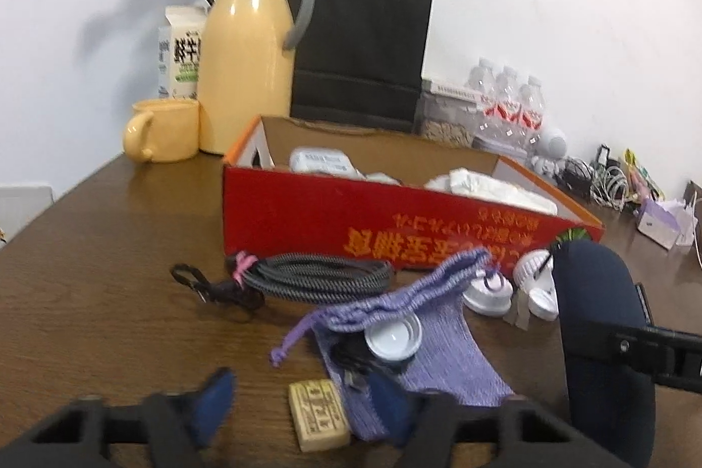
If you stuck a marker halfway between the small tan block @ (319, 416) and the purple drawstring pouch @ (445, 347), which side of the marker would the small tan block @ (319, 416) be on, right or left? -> left
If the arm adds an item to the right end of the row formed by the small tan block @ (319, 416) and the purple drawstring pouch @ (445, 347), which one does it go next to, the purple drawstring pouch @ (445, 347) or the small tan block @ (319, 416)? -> the purple drawstring pouch
